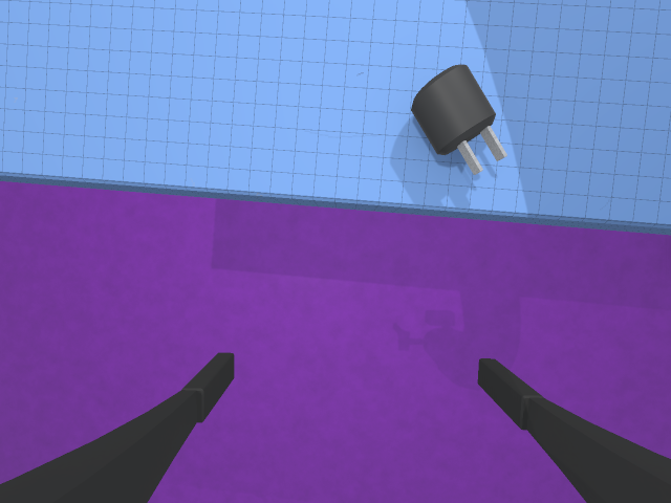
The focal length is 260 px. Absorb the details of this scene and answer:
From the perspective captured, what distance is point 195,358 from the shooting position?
3.441 ft

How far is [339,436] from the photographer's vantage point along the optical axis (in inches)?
40.69

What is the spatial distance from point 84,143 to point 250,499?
1425 millimetres

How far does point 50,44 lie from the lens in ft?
0.49

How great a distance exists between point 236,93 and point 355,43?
72 mm

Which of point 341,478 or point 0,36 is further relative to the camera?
point 341,478

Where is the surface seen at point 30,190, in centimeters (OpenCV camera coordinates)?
(-124.8, -25.1, 105.6)

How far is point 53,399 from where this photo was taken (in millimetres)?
1080

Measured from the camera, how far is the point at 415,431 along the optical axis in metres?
1.02

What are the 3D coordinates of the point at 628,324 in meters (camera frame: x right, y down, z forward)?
(1.107, 0.275, 0.974)

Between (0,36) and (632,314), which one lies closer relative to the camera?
(0,36)

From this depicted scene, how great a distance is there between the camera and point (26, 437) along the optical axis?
42.90 inches

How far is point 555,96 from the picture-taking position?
5.46 inches

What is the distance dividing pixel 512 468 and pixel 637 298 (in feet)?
2.66

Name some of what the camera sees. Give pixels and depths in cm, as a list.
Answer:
- plug [456,114]: 11.6 cm

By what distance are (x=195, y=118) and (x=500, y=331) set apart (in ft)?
3.86

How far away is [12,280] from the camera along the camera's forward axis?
42.19 inches

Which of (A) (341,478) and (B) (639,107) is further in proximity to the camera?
(A) (341,478)
